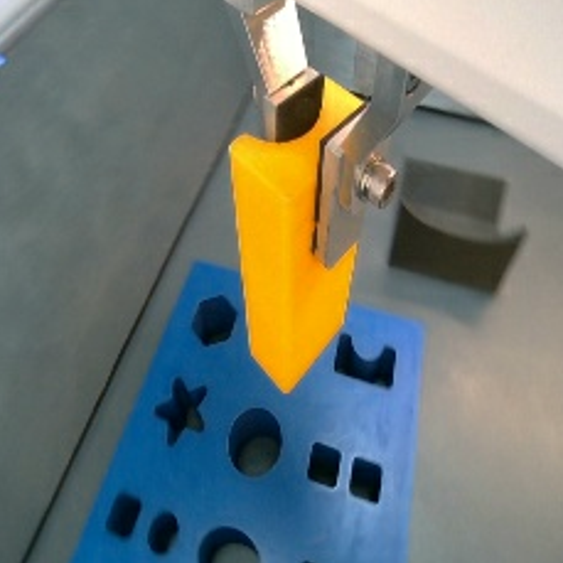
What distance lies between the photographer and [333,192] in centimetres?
12.0

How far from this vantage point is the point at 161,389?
0.327 m

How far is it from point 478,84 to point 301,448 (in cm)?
26.3

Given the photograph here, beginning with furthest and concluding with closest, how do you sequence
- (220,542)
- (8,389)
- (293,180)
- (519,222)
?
(519,222) > (8,389) > (220,542) > (293,180)

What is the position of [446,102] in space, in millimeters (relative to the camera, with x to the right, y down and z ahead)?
(236, -193, 551)

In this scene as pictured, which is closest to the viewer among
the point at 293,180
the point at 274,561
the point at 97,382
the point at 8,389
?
the point at 293,180

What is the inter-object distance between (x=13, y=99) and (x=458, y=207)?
472 mm

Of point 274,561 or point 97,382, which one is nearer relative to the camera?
point 274,561

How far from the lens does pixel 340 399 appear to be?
0.315 meters

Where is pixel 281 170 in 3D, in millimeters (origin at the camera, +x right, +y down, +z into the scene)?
(0, -27, 125)

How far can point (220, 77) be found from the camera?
1.828 feet

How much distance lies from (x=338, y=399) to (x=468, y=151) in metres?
0.357

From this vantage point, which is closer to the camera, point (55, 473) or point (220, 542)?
point (220, 542)

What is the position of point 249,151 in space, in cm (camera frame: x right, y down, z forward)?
(-1.1, -3.2, 12.9)

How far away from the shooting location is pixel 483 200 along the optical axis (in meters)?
0.448

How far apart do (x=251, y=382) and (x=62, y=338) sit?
0.183 meters

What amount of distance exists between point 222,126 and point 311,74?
444 millimetres

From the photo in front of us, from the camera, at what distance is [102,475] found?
34.5 cm

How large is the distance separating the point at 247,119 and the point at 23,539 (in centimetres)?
45.9

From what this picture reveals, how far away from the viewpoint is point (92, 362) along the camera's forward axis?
1.227 feet

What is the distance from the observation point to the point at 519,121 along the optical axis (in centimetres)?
6.5

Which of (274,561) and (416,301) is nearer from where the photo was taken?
(274,561)

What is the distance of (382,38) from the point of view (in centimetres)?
7.6
